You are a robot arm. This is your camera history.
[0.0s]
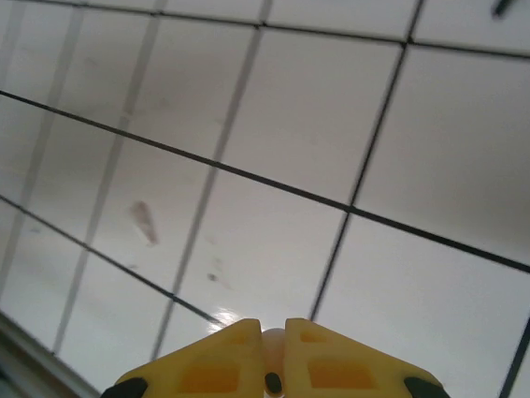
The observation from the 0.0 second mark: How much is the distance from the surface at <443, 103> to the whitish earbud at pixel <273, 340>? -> I get 0.170 meters.
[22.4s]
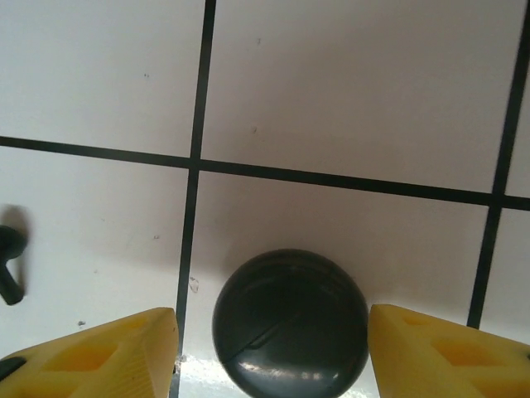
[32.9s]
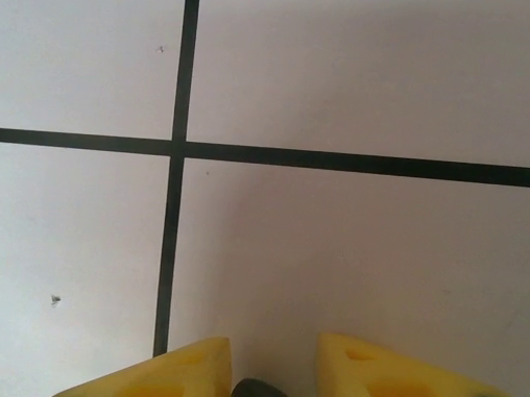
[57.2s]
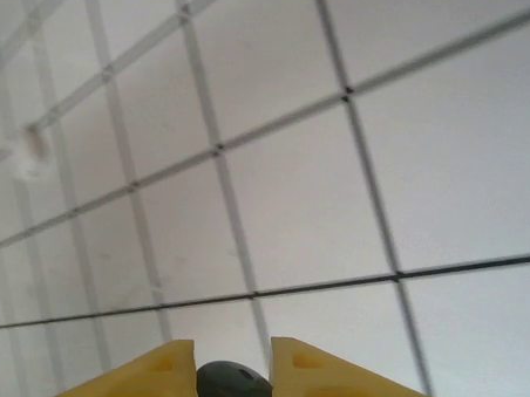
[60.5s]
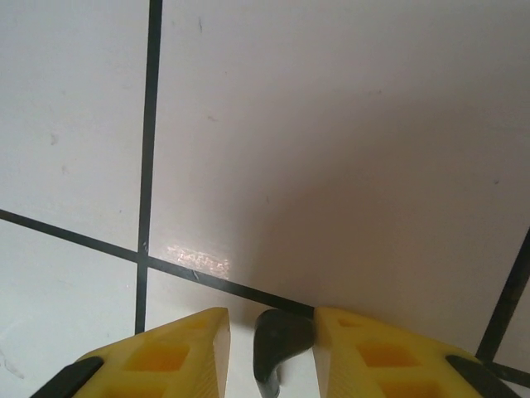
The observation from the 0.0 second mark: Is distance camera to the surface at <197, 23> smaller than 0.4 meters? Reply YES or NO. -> YES
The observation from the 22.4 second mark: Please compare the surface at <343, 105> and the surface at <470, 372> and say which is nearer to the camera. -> The surface at <470, 372> is in front.
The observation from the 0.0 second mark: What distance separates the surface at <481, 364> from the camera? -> Roughly 0.179 meters from the viewpoint.
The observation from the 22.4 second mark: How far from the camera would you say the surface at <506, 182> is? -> I'd say 0.100 meters.
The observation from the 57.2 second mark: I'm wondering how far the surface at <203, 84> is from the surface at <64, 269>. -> About 0.262 meters apart.
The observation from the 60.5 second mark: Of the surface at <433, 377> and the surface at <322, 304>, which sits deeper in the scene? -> The surface at <322, 304> sits farther back.
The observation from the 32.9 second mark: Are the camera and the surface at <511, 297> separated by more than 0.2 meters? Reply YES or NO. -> NO
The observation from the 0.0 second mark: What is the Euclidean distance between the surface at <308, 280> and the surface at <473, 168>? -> It comes to 0.109 meters.
